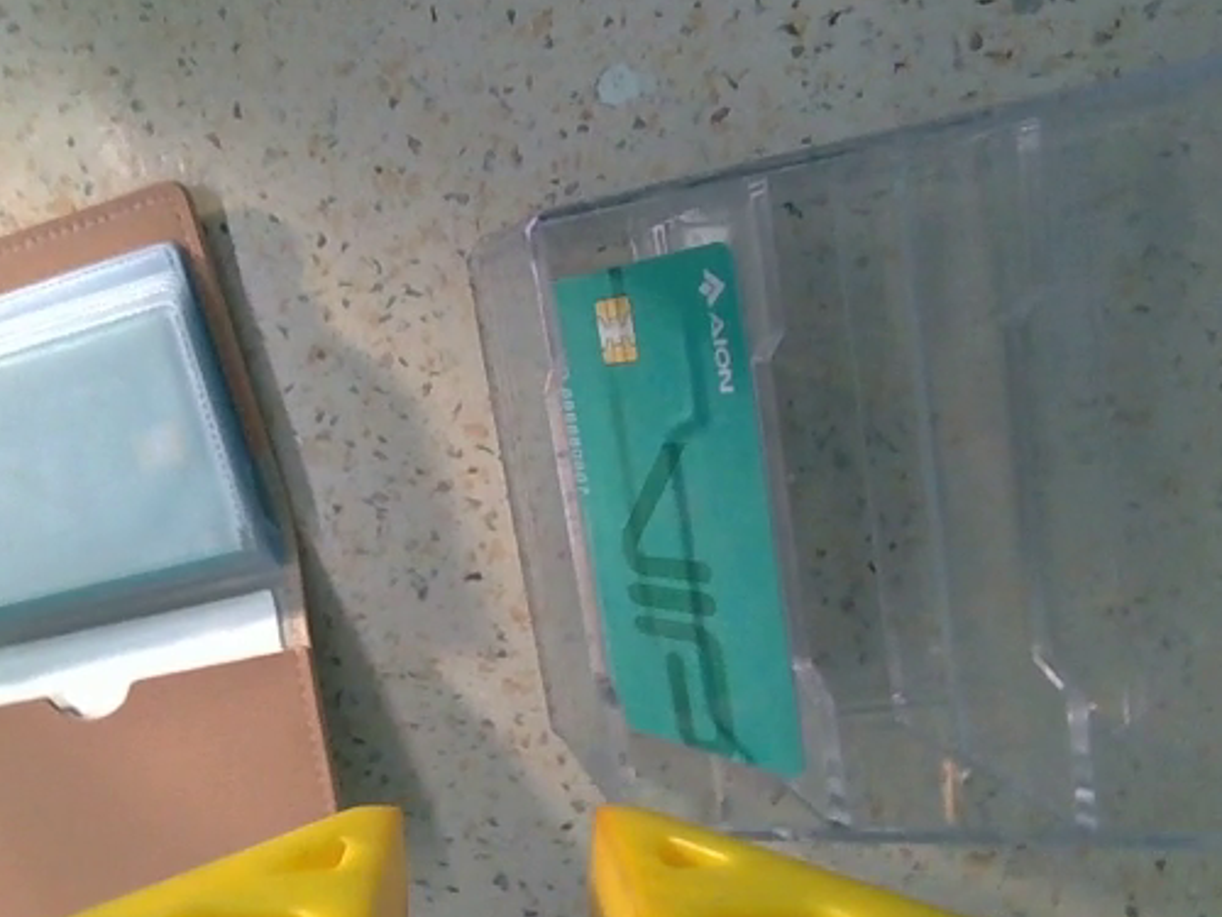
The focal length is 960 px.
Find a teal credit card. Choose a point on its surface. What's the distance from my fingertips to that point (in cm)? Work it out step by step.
Where the fingertips would meet: at (496, 854), depth ≈ 9.3 cm
Teal credit card: at (661, 397), depth ≈ 15.6 cm
Ahead = object depth - fingertip depth = 15.6 - 9.3 = 6.3 cm
Right of the fingertips ≈ 2.8 cm
Down from the fingertips ≈ -5.1 cm
Straight-line distance = sqrt(ahead^2 + right^2 + down^2) = sqrt(6.3^2 + 2.8^2 + (-5.1)^2) = 8.6 cm
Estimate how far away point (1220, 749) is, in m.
0.183
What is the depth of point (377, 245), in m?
0.194
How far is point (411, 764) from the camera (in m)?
0.215
